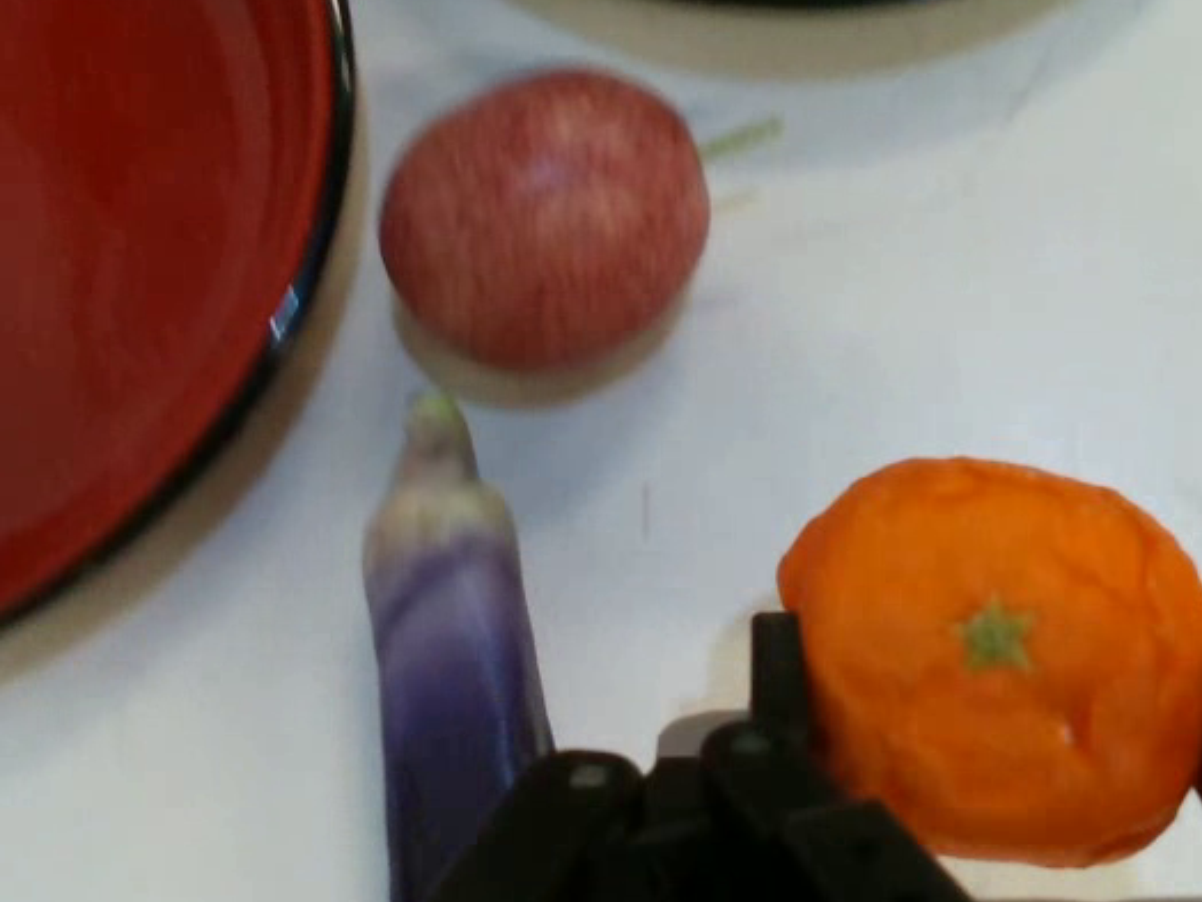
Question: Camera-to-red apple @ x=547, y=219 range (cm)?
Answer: 26 cm

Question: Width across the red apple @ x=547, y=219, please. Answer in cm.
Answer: 6 cm

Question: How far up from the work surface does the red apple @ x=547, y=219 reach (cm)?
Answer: 5 cm

